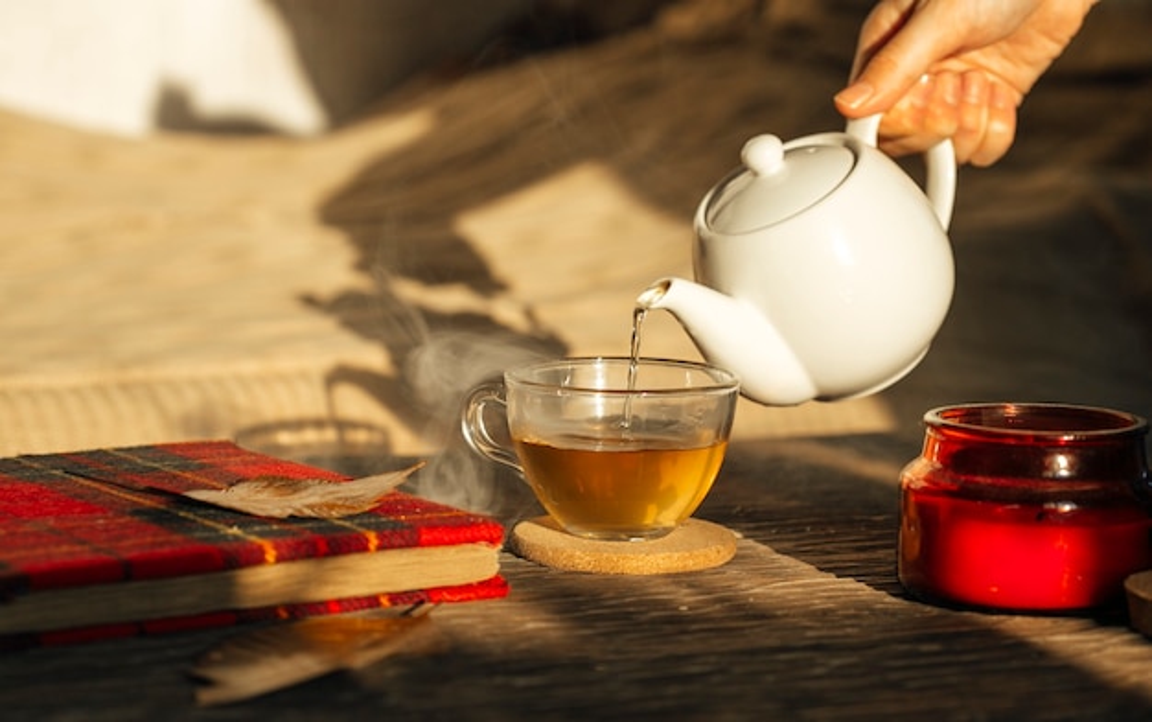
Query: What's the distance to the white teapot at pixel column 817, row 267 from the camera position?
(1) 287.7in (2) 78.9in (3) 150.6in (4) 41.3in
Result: 4
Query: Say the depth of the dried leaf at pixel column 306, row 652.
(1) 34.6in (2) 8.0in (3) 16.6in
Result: 1
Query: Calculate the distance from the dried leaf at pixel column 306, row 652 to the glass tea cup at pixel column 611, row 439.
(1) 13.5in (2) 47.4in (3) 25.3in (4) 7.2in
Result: 4
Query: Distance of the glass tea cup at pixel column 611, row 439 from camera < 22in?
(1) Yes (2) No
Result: 2
